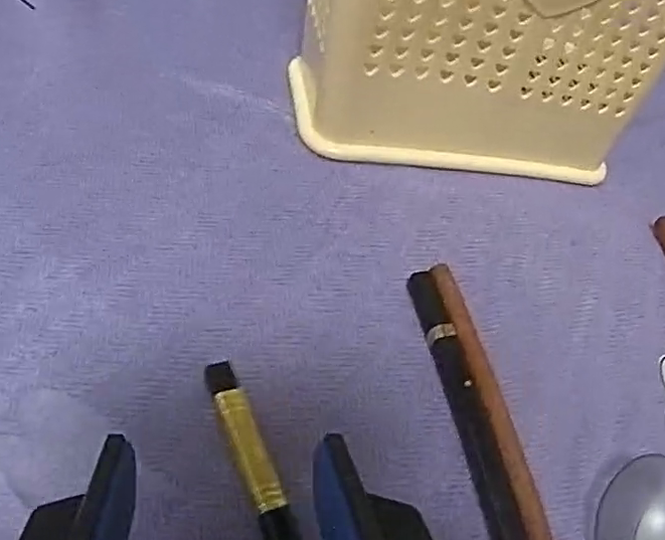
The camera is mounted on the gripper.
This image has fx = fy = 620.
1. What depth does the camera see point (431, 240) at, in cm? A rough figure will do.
20 centimeters
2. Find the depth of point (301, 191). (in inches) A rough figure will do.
8 inches
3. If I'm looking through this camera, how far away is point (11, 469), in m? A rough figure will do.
0.13 meters
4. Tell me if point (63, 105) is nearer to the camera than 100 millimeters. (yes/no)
no
